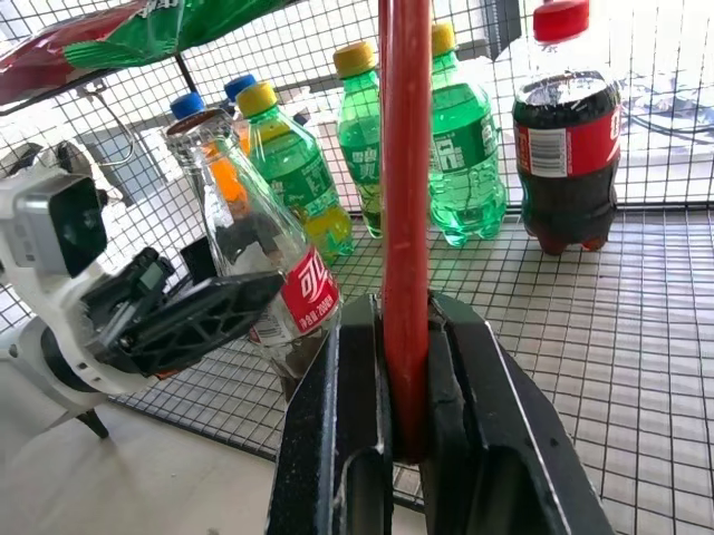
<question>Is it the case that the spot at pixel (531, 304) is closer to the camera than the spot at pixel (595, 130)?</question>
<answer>Nope.</answer>
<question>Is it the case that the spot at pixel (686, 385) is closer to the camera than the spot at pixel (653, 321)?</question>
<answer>Yep.</answer>
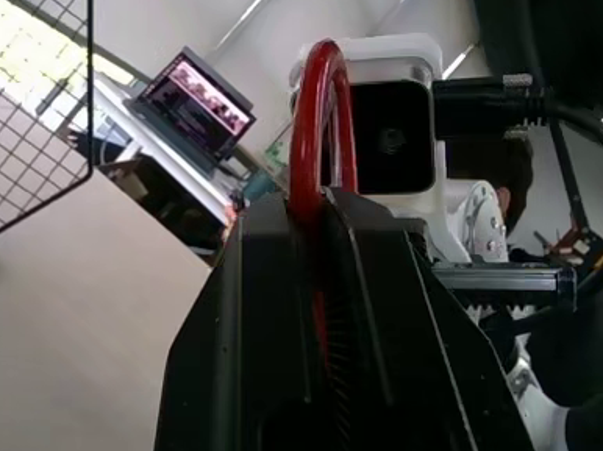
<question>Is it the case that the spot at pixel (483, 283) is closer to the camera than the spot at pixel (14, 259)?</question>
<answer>Yep.</answer>
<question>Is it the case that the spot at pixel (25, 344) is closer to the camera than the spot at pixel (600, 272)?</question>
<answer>Nope.</answer>
